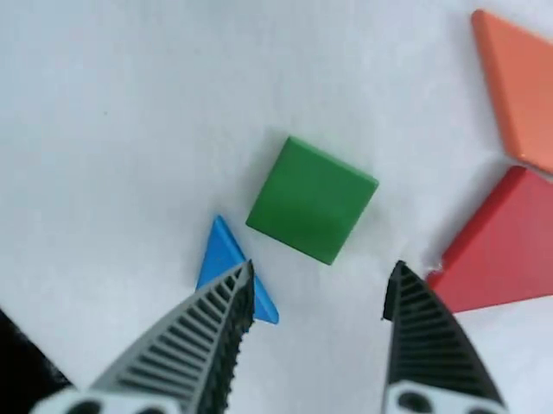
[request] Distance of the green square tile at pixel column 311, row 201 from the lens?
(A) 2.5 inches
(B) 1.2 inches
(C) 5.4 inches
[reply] C
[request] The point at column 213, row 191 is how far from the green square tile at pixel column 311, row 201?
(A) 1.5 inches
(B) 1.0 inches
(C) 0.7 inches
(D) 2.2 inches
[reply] A
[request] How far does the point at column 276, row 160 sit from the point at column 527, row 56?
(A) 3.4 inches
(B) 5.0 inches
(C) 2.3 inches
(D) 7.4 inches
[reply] A
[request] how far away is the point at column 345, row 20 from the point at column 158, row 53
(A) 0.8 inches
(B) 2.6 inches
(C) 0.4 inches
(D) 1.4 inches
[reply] B
